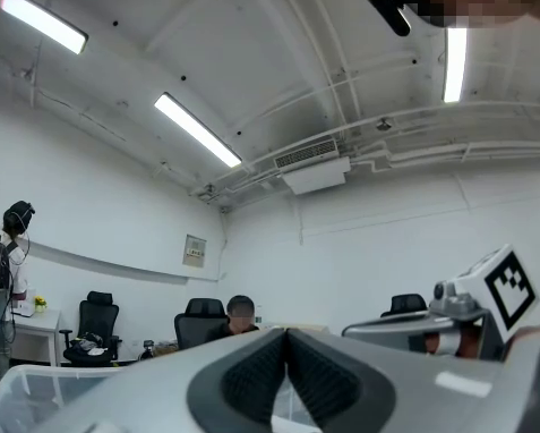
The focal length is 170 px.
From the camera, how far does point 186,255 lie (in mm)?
2802

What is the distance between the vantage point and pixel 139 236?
222.4 centimetres

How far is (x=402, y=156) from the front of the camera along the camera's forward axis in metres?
1.78

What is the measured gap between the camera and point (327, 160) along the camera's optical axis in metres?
2.23

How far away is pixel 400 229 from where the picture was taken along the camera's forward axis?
1953mm

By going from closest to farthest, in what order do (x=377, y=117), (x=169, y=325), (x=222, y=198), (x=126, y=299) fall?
(x=377, y=117)
(x=126, y=299)
(x=169, y=325)
(x=222, y=198)

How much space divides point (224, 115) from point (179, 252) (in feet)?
7.37

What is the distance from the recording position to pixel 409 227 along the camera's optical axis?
189.5 cm

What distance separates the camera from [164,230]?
2.59m

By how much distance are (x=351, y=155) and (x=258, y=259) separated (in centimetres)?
220.3

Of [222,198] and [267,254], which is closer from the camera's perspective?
[267,254]

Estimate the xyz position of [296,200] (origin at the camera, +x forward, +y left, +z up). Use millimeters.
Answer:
(3023, -461, 298)

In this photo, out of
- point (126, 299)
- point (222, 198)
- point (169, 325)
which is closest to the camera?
point (126, 299)

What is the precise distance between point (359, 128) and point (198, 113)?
225.7 centimetres

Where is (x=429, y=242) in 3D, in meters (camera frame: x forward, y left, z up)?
(1.678, -2.071, -0.261)

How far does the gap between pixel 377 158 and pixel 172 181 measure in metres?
3.38

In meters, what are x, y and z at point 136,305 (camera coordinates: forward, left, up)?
(1.915, 1.964, -1.205)

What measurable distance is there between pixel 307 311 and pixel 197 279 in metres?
2.04

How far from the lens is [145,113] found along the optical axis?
6.290ft

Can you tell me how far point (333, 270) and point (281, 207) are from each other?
1.46 m

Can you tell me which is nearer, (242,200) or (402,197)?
(402,197)

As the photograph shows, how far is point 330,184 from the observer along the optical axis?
2.55m

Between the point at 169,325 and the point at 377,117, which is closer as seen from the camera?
the point at 377,117
